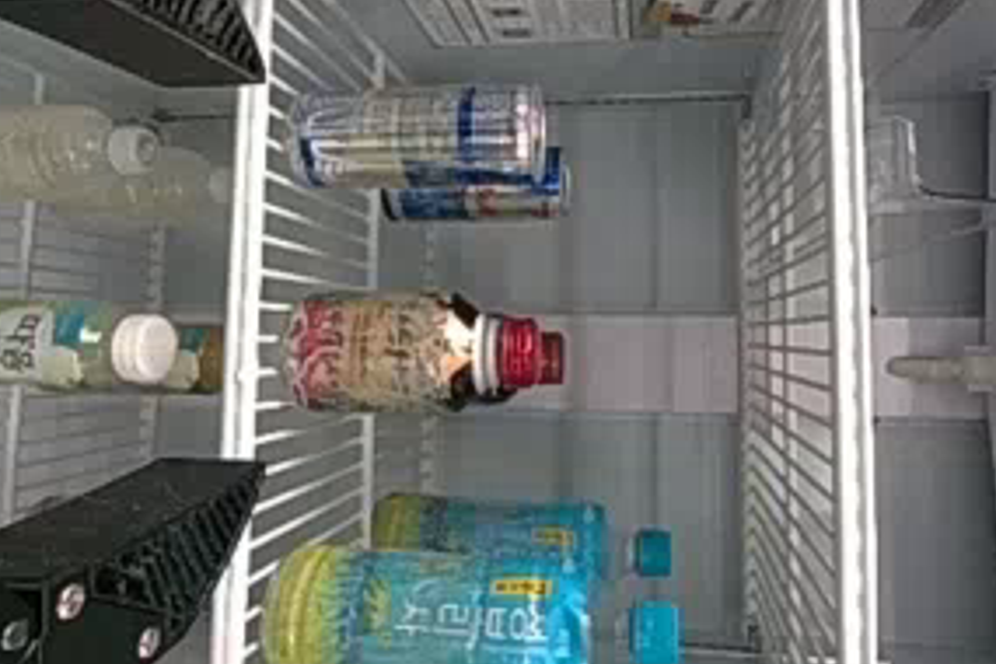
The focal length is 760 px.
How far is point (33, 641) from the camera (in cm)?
10.4
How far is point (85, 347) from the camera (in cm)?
44.3
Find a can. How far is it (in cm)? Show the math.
Location: (438, 138)
Edges: (291, 142), (543, 132)
Apparent size = sqrt((543 - 291)^2 + (142 - 132)^2) = 252 px
True size: about 13.2 cm
Depth = focal length * true size / apparent size = 760 * 13.2 / 252 = 39.8 cm
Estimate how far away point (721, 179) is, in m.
0.677
